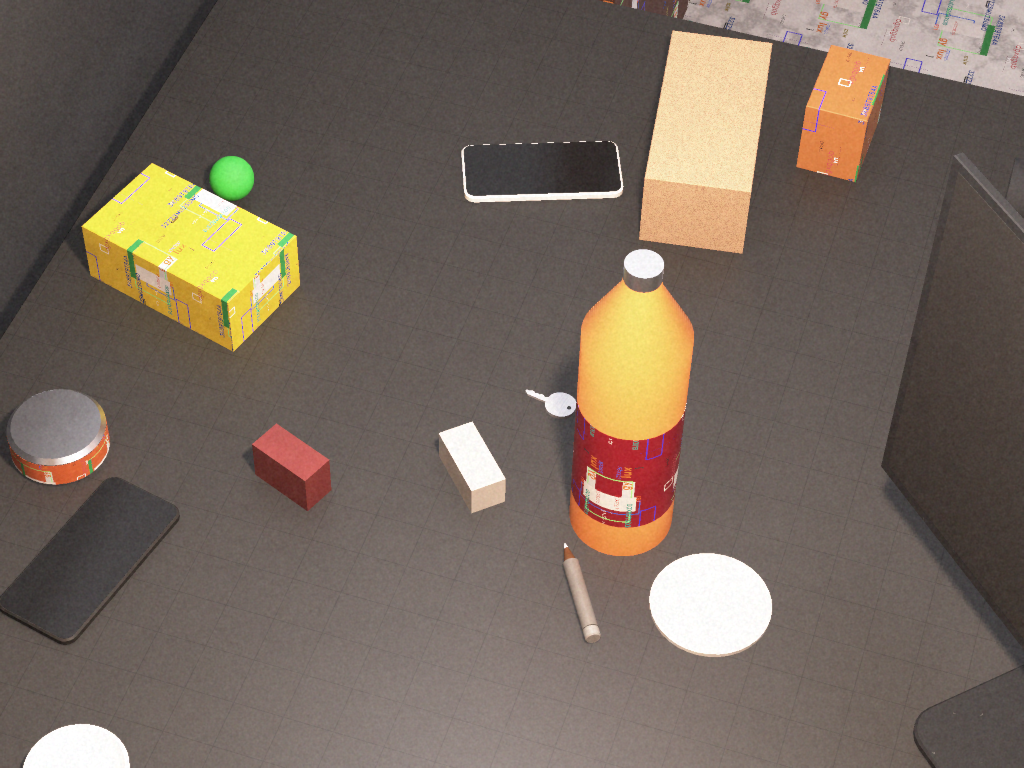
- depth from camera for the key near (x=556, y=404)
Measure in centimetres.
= 198
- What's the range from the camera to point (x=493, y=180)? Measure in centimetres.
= 216
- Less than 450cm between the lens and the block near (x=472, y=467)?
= yes
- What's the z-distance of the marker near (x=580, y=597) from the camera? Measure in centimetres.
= 184
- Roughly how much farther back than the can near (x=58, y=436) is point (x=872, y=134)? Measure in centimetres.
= 30
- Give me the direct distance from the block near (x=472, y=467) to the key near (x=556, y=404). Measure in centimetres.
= 12
